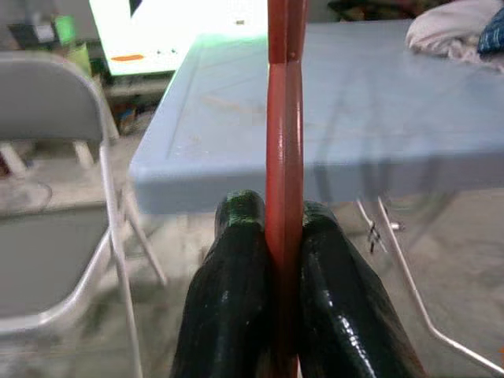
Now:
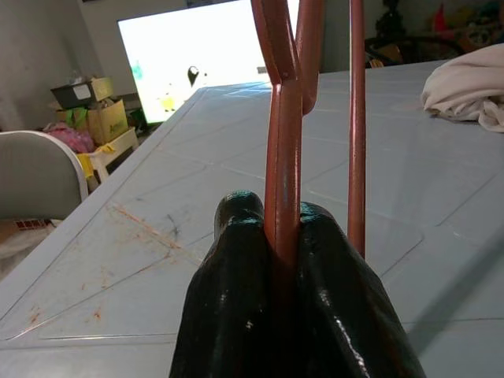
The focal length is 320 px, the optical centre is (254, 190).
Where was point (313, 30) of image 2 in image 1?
on the gripper
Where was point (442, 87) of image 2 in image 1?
[423, 30]
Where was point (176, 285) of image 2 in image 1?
hidden
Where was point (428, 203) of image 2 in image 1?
[425, 92]
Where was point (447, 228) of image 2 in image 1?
[440, 101]
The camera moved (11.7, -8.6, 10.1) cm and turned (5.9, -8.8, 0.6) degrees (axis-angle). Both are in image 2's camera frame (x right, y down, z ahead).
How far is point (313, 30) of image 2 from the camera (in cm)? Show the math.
Same point in image 1: it moves with the camera, so can't triangulate
Estimated depth ≈ 9.2 cm
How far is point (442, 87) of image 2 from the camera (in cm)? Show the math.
Same point in image 1: (423, 30)
Lens distortion: small
With the camera's turn undone = (423, 30) rotated by (-5.9, 8.8, -0.6) degrees = (480, 54)
Disparity in x = 480 - 442 = 38 px
Pixels from centre = 480 - 254 = 226 px
Depth = (focal length · move right - pixels from centre · move ahead) / disparity = (320 · 11.7 - 226 · 10.1) / 38 = (3744 - 2282.6) / 38 = 1461.4 / 38 = 38.5 cm
